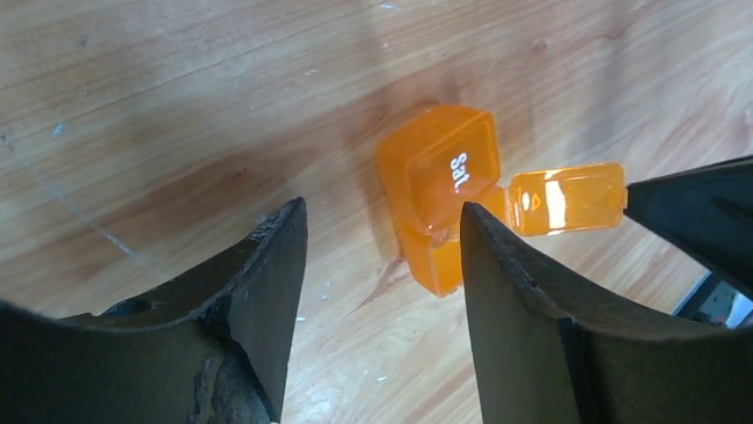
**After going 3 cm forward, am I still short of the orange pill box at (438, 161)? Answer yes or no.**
No.

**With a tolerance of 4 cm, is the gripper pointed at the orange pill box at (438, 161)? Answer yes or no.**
Yes.

